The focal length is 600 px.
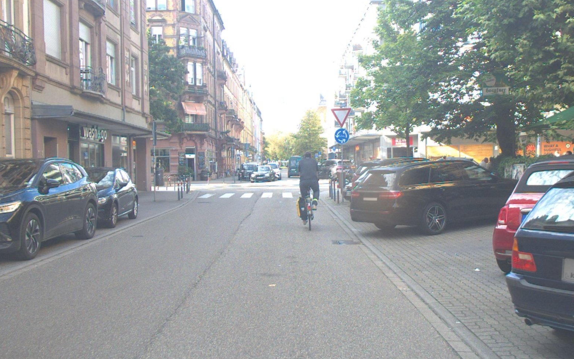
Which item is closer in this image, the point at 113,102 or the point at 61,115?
the point at 61,115

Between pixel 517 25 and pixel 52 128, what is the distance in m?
15.4

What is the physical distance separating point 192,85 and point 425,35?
38665mm

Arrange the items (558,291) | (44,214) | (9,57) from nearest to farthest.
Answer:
(558,291) → (44,214) → (9,57)

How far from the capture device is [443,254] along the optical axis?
32.2 feet

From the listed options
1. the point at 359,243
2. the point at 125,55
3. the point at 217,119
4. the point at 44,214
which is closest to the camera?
the point at 44,214

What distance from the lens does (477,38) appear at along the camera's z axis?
21457mm

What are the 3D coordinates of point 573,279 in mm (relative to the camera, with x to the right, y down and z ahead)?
(2114, 706, 4335)

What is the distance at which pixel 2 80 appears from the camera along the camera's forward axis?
56.8ft

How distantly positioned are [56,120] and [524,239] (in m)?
19.2

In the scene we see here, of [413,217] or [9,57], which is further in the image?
[9,57]

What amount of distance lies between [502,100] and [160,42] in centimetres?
3803

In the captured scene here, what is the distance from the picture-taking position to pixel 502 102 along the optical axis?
21.2 m

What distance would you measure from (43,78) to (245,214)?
8.00 metres

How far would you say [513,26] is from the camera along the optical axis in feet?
55.6

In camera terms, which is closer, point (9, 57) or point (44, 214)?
point (44, 214)

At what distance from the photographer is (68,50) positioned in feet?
74.5

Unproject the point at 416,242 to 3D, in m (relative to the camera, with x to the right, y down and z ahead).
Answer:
(2.54, 1.18, 11.61)

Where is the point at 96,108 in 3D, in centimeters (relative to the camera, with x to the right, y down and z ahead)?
(-814, -289, 2575)

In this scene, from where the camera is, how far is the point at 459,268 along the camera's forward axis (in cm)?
853

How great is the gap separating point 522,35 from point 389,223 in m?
7.82

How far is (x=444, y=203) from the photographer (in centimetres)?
1276

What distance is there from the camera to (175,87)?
175ft
